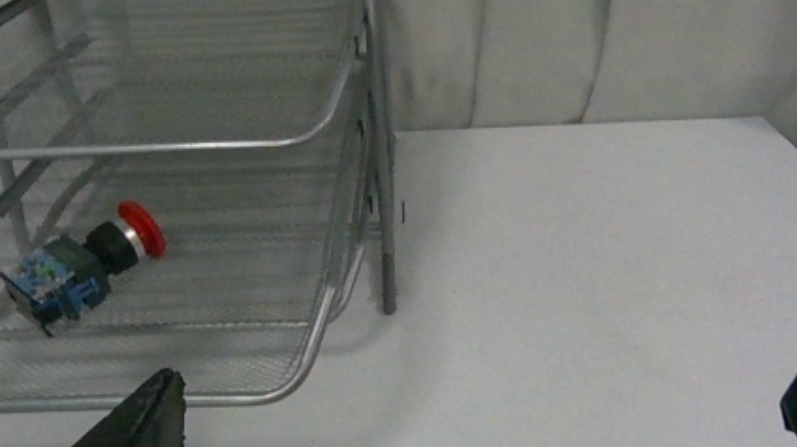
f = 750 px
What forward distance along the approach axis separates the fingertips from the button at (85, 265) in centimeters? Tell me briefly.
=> Something like 23.2 cm.
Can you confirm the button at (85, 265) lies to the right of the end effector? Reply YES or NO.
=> NO.
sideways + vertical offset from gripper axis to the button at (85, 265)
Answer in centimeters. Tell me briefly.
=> Go 16.6 cm left and 14.4 cm down.
